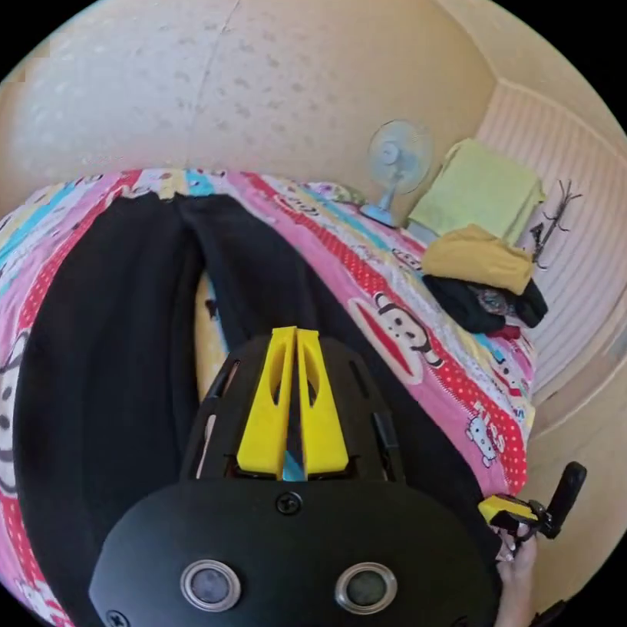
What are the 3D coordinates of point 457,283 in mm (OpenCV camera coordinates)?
(531, -120, 708)

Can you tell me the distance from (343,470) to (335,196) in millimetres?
1565

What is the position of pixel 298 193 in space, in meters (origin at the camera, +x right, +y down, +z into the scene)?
(-0.077, -0.720, 1.203)

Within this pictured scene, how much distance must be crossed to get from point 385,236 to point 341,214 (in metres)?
0.275

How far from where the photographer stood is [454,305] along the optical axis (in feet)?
2.361

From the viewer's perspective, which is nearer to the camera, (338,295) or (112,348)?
(112,348)

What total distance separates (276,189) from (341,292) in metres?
0.899

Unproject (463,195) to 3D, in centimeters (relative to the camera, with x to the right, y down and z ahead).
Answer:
(157.1, -126.0, 180.1)

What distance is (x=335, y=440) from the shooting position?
0.065m

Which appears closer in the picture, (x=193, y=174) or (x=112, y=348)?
(x=112, y=348)

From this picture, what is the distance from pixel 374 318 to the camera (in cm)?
51.6

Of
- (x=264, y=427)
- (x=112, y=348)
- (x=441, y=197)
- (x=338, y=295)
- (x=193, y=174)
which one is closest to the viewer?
(x=264, y=427)

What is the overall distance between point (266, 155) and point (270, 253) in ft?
3.812

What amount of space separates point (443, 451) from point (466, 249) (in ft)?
2.201

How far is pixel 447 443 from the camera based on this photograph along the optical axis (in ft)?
0.912

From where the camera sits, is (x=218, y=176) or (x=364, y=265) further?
(x=218, y=176)

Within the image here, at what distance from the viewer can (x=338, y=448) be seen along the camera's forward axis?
0.063m

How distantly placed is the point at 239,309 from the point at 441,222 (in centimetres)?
245.3

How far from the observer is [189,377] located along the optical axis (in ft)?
0.777

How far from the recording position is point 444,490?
213mm

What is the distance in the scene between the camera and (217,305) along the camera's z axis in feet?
1.110

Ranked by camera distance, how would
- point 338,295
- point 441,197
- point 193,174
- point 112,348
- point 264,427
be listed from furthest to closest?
point 441,197 > point 193,174 > point 338,295 > point 112,348 > point 264,427

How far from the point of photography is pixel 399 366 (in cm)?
41.9
